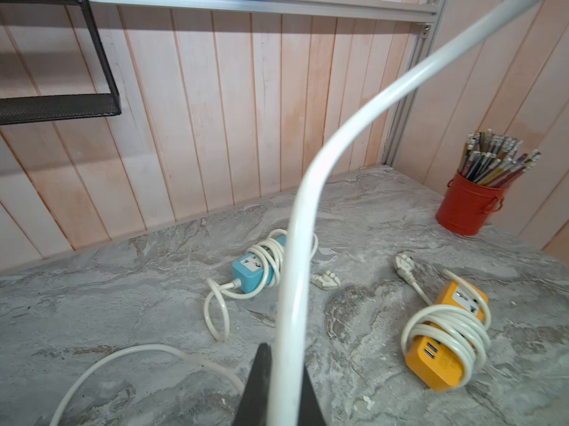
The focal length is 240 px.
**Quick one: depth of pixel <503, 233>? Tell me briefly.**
Roughly 55.1 centimeters.

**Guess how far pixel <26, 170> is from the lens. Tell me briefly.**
37.3 centimeters from the camera.

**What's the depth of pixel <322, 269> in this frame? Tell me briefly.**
Its depth is about 44.5 centimeters.

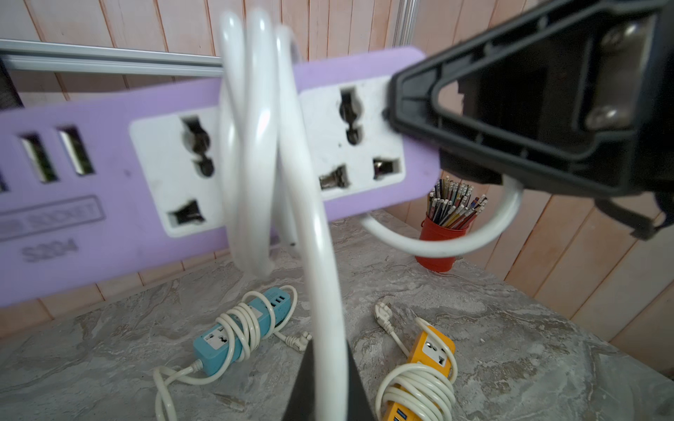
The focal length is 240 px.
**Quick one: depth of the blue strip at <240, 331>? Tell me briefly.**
Roughly 33.7 centimeters.

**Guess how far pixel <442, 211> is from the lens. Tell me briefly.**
49.2 centimeters from the camera.

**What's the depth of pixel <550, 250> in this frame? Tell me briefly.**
Its depth is about 52.7 centimeters.

